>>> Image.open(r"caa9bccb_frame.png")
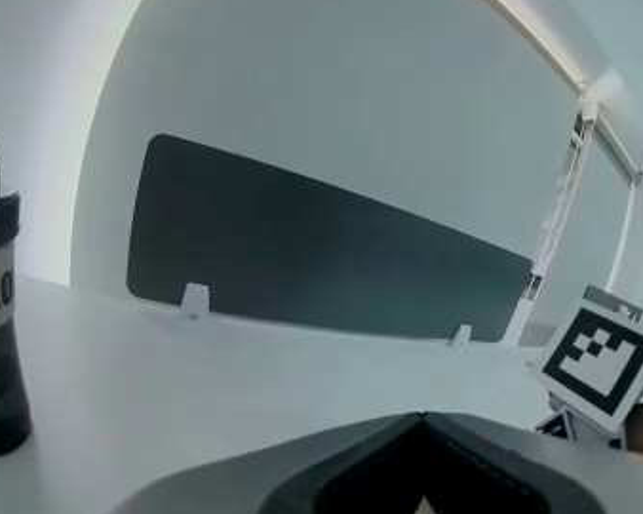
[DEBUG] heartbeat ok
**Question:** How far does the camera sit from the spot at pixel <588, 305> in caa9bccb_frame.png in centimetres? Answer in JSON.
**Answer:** {"result_cm": 12.4}

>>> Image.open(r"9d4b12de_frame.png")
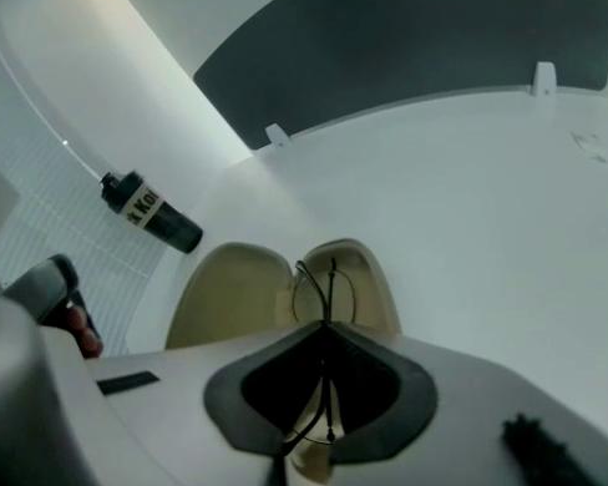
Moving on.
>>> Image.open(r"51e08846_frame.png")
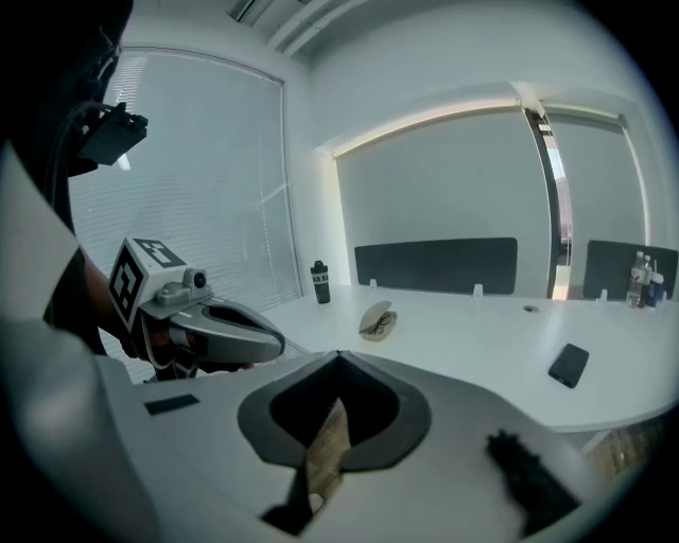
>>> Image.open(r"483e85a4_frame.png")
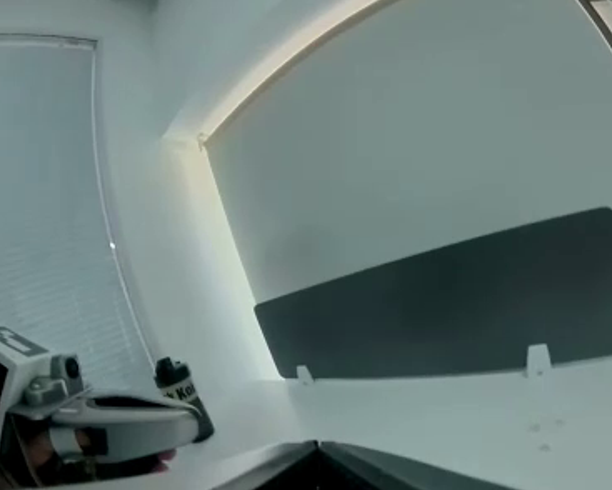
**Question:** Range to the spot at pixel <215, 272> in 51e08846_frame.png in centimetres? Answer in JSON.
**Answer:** {"result_cm": 65.0}

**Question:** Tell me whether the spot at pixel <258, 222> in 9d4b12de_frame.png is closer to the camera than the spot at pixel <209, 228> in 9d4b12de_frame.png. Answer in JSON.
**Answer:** {"result": true}

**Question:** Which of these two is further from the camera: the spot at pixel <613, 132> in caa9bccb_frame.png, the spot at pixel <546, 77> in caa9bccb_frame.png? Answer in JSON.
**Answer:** {"result": "spot at pixel <613, 132> in caa9bccb_frame.png"}

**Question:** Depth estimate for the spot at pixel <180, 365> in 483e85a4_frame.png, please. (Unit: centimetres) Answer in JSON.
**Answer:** {"result_cm": 49.6}

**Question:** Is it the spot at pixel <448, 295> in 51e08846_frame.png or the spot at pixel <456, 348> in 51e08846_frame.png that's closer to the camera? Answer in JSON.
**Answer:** {"result": "spot at pixel <456, 348> in 51e08846_frame.png"}

